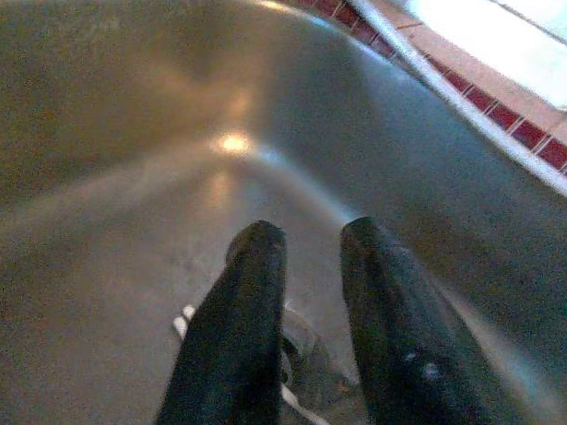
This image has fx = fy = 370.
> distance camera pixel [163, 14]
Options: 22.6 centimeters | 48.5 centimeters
22.6 centimeters
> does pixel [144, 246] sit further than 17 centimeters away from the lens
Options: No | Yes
Yes
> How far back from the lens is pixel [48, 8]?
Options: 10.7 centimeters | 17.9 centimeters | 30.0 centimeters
17.9 centimeters
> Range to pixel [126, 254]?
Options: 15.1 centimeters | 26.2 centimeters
26.2 centimeters
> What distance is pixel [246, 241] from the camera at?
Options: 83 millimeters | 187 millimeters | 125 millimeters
83 millimeters
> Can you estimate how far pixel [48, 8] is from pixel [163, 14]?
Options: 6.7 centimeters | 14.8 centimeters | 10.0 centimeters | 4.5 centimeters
6.7 centimeters
